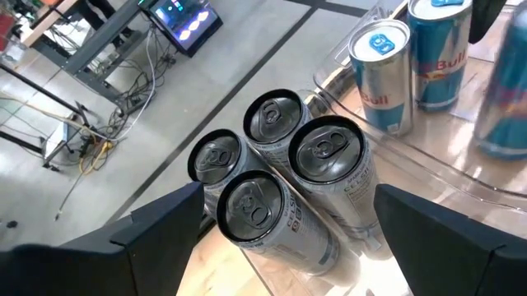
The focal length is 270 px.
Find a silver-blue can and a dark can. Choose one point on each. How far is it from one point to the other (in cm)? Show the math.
Silver-blue can: at (500, 130), depth ≈ 24.4 cm
Dark can: at (268, 222), depth ≈ 17.9 cm
Gap across the image ≈ 22.6 cm
Depth gap = 24.4 - 17.9 = 6.5 cm
Straight-line distance = √(gap across the image² + depth gap²) = √(22.6² + 6.5²) = 23.5 cm
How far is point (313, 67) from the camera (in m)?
1.687
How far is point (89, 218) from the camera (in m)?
2.008
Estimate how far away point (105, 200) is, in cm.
201.8
